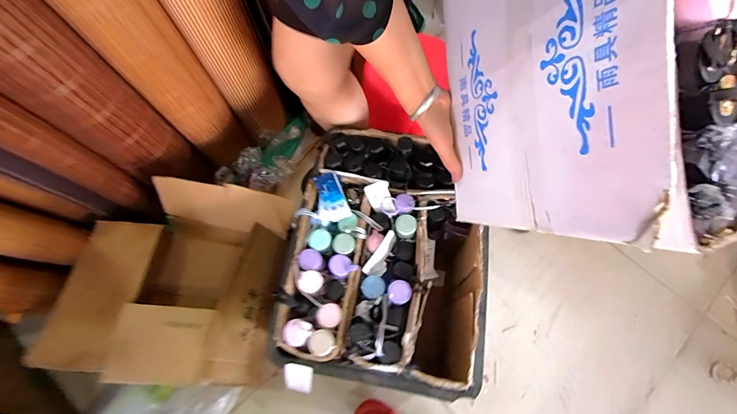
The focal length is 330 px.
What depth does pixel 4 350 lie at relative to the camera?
73.3 centimetres

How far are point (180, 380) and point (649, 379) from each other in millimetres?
1021

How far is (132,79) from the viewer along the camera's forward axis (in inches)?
24.43

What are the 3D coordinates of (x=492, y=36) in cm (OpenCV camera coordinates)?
(13.8, -18.9, 36.5)

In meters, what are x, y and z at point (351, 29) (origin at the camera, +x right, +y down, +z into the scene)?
(-0.019, -0.190, 0.351)

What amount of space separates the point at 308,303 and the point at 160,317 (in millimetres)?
332

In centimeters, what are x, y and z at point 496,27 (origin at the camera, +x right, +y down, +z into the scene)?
(14.0, -19.6, 35.8)

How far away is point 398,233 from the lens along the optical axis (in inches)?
24.82

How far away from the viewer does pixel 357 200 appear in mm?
646

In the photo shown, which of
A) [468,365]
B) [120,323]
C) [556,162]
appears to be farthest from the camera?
[120,323]

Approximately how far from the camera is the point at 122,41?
0.55m

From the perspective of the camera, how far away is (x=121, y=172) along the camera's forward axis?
751 millimetres

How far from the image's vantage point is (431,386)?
503 mm

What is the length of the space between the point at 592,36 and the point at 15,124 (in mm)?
791

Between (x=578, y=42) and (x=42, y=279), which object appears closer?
(x=578, y=42)

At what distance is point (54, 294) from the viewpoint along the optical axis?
2.321 ft

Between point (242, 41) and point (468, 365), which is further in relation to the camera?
point (242, 41)

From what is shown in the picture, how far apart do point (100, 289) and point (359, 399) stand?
23.14 inches

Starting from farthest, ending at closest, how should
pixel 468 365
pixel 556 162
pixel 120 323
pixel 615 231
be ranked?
pixel 120 323 → pixel 468 365 → pixel 556 162 → pixel 615 231

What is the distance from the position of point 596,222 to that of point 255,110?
833mm

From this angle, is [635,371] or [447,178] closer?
[447,178]

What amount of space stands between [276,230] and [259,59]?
17.27 inches

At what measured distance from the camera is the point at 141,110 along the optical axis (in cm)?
66.1
